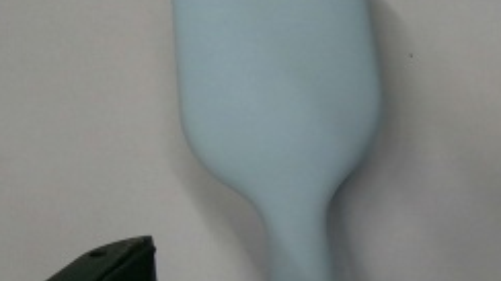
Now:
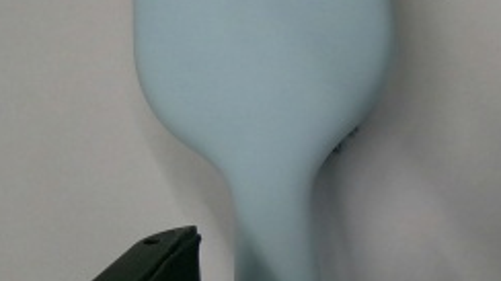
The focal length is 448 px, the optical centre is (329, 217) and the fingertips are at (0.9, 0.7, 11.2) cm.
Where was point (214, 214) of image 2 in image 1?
[240, 239]
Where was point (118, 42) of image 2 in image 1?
[150, 100]
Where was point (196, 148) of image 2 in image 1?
[234, 188]
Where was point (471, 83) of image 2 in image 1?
[442, 127]
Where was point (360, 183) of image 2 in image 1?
[357, 210]
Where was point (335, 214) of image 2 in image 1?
[341, 234]
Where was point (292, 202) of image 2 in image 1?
[312, 223]
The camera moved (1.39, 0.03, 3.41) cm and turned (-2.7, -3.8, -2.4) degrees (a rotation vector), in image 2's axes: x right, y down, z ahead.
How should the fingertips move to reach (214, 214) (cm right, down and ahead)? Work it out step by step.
Match in image 1: (240, 239)
Lens distortion: small
With the camera's turn undone = (240, 239) rotated by (2.7, 3.8, 2.4) degrees = (270, 215)
Parallax in x = 270 - 214 = 56 px
Pixels from centre = 270 - 329 = -59 px
Depth = (focal length · move right - pixels from centre · move ahead) / parallax = (448 · 1.39 - (-59) · 3.41) / 56 = (622.72 - (-201.19)) / 56 = 823.91 / 56 = 14.7 cm
Right of the camera = (x - centre x) · depth / focal length = (214 - 329) · 14.7 / 448 = -3.8 cm
Down from the camera = (y - centre y) · depth / focal length = (214 - 217) · 14.7 / 448 = -0.1 cm
Offset = (right, down, depth) - fingertips = (-3.8, -0.1, 14.7) - (0.9, 0.7, 11.2) = (-4.7, -0.8, 3.5) cm
Is that point where the fingertips would close? no
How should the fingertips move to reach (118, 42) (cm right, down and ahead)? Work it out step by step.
Match in image 1: (150, 100)
Lens distortion: small
With the camera's turn undone = (150, 100) rotated by (2.7, 3.8, 2.4) degrees = (187, 73)
Parallax in x = 187 - 118 = 69 px
Pixels from centre = 187 - 329 = -142 px
Depth = (focal length · move right - pixels from centre · move ahead) / parallax = (448 · 1.39 - (-142) · 3.41) / 69 = (622.72 - (-484.22)) / 69 = 1106.94 / 69 = 16.0 cm
Right of the camera ≈ -7.7 cm
Down from the camera ≈ -6.4 cm
Offset = (right, down, depth) - fingertips = (-7.7, -6.4, 16.0) - (0.9, 0.7, 11.2) = (-8.6, -7.1, 4.8) cm
Is that point where the fingertips would close? no
